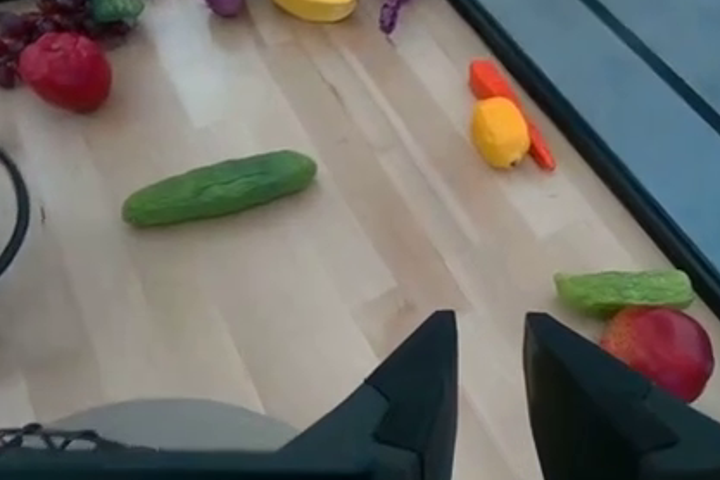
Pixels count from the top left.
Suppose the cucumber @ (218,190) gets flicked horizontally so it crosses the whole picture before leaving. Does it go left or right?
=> right
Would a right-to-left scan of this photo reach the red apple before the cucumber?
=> yes
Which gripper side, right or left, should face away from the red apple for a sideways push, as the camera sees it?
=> left
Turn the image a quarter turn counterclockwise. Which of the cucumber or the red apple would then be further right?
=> the red apple
